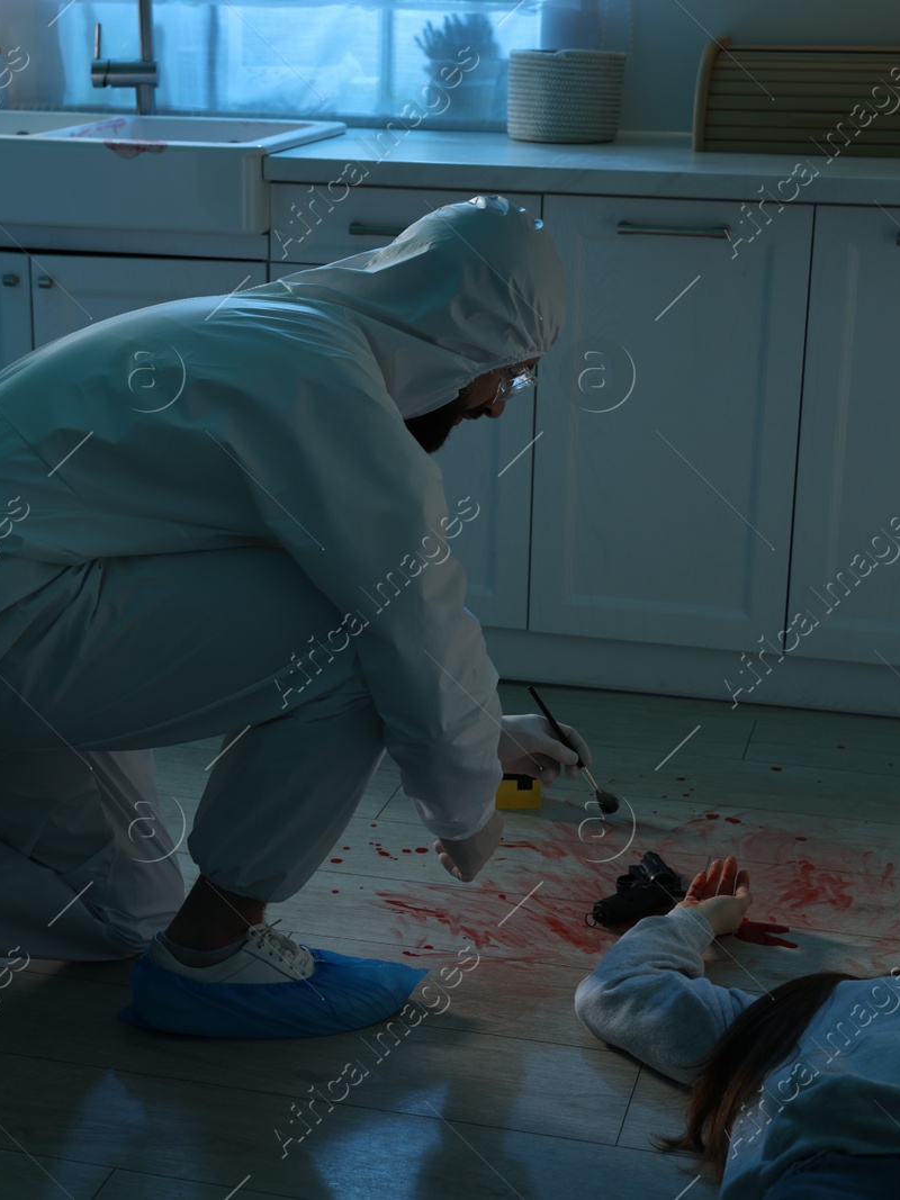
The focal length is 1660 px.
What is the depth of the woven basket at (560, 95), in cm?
295.1
